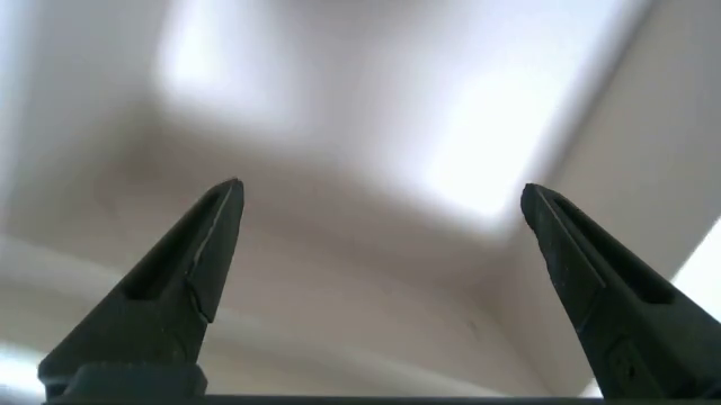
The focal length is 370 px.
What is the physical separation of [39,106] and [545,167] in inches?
13.88

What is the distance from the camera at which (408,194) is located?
334 millimetres

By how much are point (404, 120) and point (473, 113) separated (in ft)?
0.197

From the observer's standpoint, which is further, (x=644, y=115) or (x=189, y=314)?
(x=644, y=115)

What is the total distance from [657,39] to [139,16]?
344 millimetres

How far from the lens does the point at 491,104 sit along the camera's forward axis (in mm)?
314

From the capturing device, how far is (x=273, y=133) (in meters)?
0.308

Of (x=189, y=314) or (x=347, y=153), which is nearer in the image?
(x=189, y=314)

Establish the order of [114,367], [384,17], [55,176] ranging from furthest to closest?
1. [384,17]
2. [55,176]
3. [114,367]

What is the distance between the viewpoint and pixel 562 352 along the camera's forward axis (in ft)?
0.816

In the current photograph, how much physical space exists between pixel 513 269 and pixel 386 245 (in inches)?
4.53

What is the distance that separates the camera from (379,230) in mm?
343

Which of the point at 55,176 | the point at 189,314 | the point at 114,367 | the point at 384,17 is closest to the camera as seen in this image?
the point at 114,367

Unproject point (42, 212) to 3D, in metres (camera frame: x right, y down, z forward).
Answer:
(-0.172, 0.005, 0.198)

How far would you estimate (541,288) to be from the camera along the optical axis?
11.45 inches

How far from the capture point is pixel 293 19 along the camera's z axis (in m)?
0.282

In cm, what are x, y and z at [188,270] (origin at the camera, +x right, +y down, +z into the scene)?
(-3.9, 1.6, 8.4)

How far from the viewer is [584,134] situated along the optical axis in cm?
30.1

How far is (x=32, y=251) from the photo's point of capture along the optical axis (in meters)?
0.189

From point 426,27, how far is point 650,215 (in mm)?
202

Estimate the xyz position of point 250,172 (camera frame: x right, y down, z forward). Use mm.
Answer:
(-93, -25, 317)

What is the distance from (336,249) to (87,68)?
0.223 metres

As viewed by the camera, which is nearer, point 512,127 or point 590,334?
point 590,334
